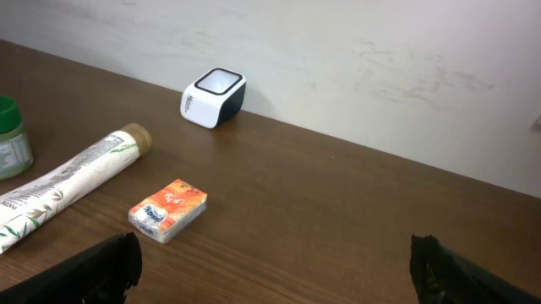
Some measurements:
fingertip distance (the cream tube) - 29 cm.
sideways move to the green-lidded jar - Left by 30 cm.
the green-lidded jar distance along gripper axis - 21 cm.
